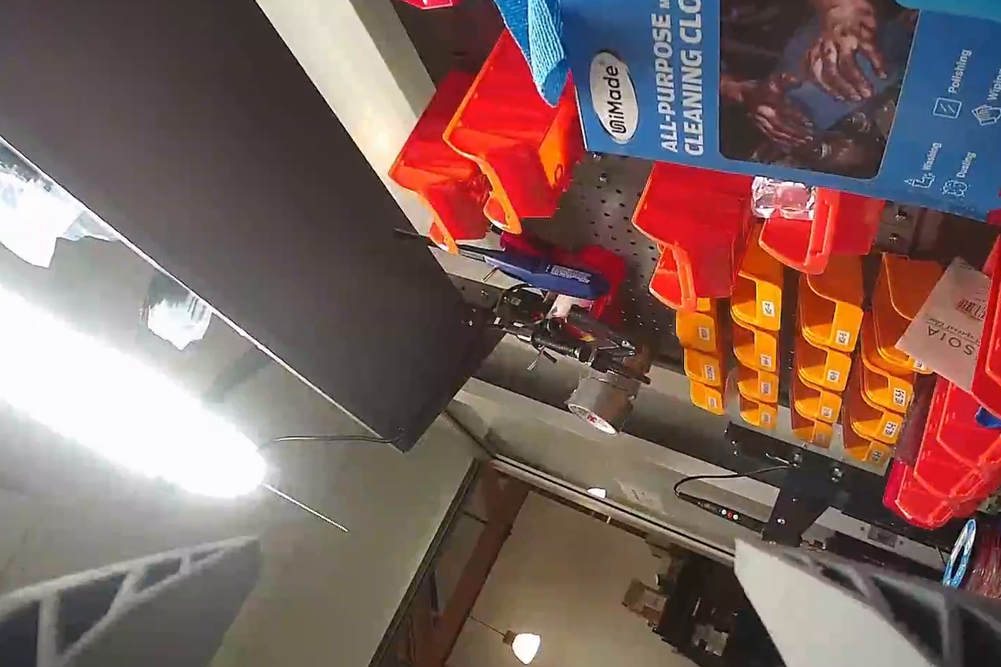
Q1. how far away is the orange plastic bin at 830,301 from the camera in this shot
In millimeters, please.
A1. 693 millimetres

